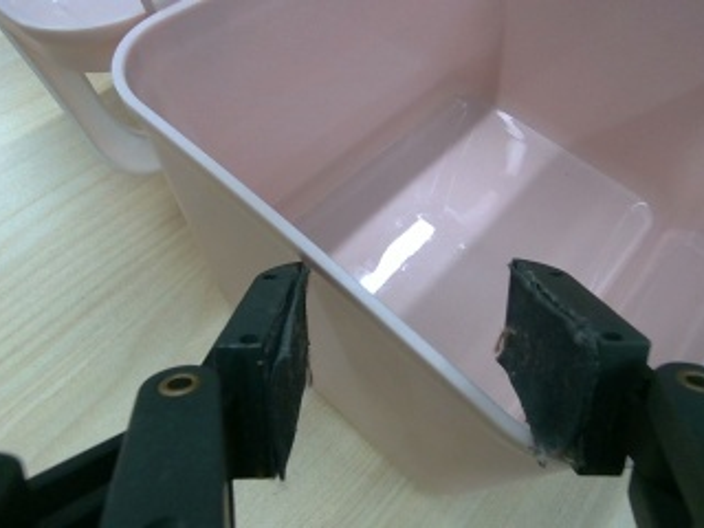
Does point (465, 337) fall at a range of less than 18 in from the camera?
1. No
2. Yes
2. Yes
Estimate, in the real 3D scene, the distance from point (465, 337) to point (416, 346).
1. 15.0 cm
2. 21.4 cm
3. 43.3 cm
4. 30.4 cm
1. 15.0 cm
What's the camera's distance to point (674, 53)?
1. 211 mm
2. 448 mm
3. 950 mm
1. 211 mm
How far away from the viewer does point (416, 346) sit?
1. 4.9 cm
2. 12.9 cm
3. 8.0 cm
3. 8.0 cm
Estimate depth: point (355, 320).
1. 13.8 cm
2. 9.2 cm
2. 9.2 cm
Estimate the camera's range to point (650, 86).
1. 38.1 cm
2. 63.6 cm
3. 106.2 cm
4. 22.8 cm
4. 22.8 cm
